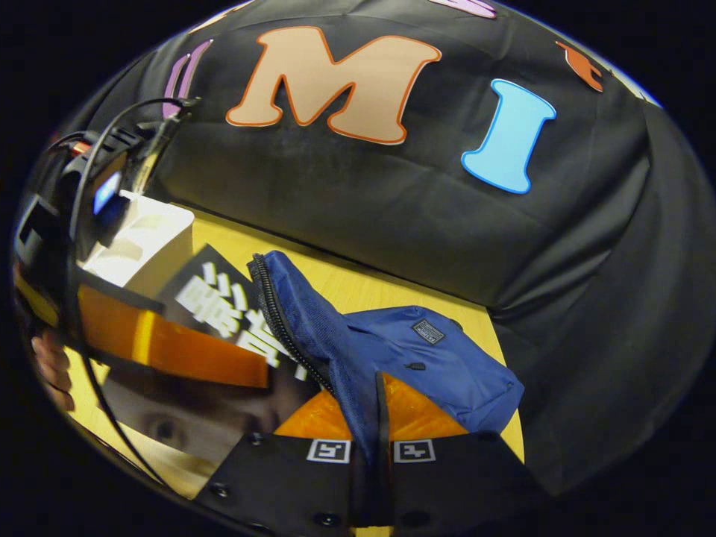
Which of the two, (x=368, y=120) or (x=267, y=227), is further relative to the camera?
(x=267, y=227)

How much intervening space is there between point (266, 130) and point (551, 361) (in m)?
1.065

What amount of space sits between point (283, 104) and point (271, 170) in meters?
0.177

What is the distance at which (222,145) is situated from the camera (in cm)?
43.1

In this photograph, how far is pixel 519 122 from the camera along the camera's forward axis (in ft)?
1.042

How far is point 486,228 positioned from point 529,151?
0.754 feet

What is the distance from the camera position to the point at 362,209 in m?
0.504

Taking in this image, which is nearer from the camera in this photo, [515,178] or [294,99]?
[294,99]

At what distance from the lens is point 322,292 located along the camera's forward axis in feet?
1.682

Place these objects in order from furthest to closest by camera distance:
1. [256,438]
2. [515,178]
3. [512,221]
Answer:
[512,221] → [515,178] → [256,438]

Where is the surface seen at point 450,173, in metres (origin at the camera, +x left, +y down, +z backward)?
(-0.183, -0.218, -0.420)

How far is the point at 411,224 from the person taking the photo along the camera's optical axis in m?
0.504

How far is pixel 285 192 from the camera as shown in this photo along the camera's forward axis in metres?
0.509

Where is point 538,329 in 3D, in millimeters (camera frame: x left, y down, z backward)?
(-568, 214, -577)

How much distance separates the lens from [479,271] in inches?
21.15

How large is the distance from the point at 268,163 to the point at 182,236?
30.4cm

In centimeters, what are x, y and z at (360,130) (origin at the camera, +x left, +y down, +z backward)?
(-0.1, -30.6, -39.6)

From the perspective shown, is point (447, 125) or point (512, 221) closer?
point (447, 125)

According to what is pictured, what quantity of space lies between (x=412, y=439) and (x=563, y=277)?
67.8cm

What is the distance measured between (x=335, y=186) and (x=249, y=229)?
325 mm

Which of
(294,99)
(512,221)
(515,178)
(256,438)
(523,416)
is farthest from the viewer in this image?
(523,416)

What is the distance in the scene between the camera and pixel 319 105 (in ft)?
1.177

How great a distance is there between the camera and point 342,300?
0.504 metres
